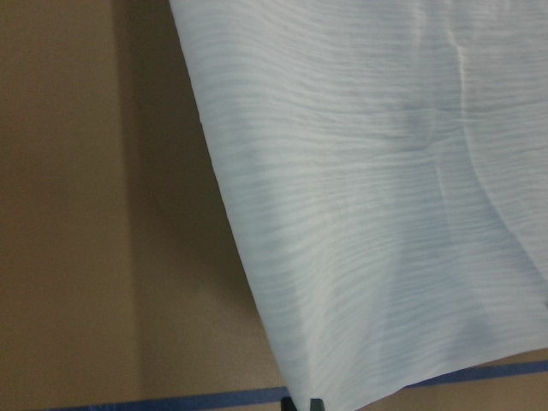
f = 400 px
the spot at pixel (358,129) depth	226 millimeters.
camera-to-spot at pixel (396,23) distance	230 millimeters.
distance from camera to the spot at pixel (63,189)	187 millimeters.
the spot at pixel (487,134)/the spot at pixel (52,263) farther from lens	The spot at pixel (487,134).
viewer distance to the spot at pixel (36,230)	185 millimeters.
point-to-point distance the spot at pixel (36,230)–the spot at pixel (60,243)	12 millimeters.
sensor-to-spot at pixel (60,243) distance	189 millimeters.
